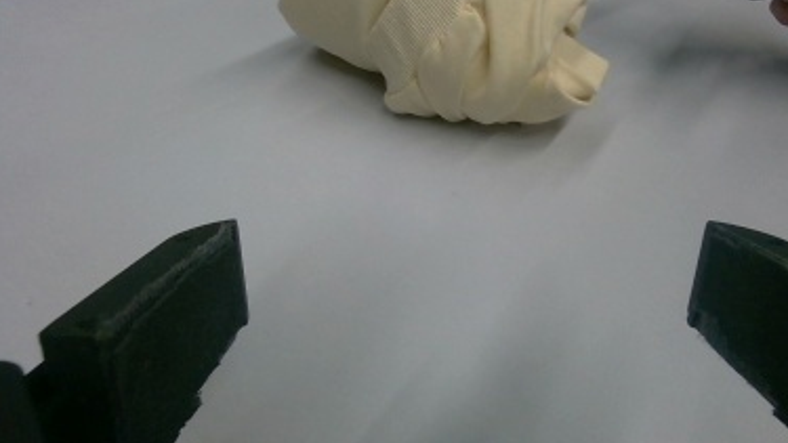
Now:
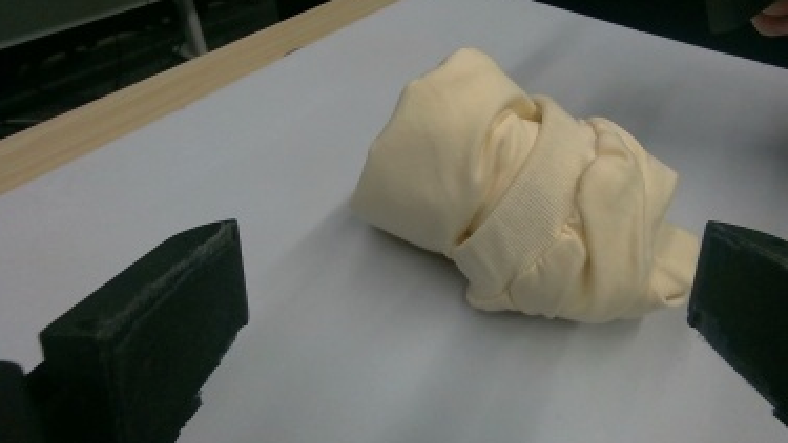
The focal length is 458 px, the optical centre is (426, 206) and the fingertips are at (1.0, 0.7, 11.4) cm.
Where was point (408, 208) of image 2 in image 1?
out of view
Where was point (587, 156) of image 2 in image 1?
out of view
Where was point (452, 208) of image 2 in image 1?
out of view
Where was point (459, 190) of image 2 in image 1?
out of view
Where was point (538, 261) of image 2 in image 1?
[441, 37]
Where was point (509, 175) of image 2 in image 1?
out of view
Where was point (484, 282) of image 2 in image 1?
[395, 70]
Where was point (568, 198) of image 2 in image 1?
out of view
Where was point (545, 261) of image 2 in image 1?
[446, 37]
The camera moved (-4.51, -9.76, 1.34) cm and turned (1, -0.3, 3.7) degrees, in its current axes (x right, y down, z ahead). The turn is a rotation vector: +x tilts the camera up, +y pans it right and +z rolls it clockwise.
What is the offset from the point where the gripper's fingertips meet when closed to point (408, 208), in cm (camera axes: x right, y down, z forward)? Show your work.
Same point in image 1: out of view, so can't triangulate
Depth ≈ 21.2 cm
Right of the camera = (x − centre x) × depth ÷ focal length = (408 − 426) × 21.2 ÷ 458 = -0.8 cm
Down from the camera = (y − centre y) × depth ÷ focal length = (208 − 206) × 21.2 ÷ 458 = 0.1 cm
Offset = (right, down, depth) − fingertips = (-0.8, 0.1, 21.2) − (1.0, 0.7, 11.4) = (-1.8, -0.6, 9.8) cm
If I closed now, would that point be between the fingertips? no
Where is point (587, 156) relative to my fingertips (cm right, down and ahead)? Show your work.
Same point in image 1: out of view, so can't triangulate
Depth ≈ 20.2 cm
Right of the camera = (x − centre x) × depth ÷ focal length = (587 − 426) × 20.2 ÷ 458 = 7.1 cm
Down from the camera = (y − centre y) × depth ÷ focal length = (156 − 206) × 20.2 ÷ 458 = -2.2 cm
Offset = (right, down, depth) − fingertips = (7.1, -2.2, 20.2) − (1.0, 0.7, 11.4) = (6.1, -2.9, 8.8) cm
If I closed now, would that point be between the fingertips? no
